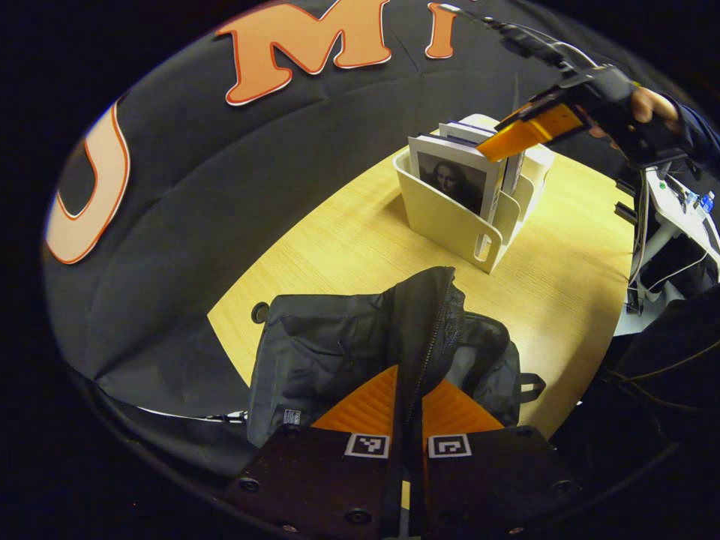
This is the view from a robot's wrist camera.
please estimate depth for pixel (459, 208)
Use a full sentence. In this image, the depth of pixel (459, 208) is roughly 341 millimeters.
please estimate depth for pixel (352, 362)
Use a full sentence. In this image, the depth of pixel (352, 362) is roughly 324 millimeters.
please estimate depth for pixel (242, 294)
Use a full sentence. In this image, the depth of pixel (242, 294) is roughly 574 millimeters.
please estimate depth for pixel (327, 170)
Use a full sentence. In this image, the depth of pixel (327, 170) is roughly 567 millimeters.
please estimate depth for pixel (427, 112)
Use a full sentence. In this image, the depth of pixel (427, 112) is roughly 605 millimeters.
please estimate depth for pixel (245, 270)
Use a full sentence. In this image, the depth of pixel (245, 270) is roughly 603 millimeters.
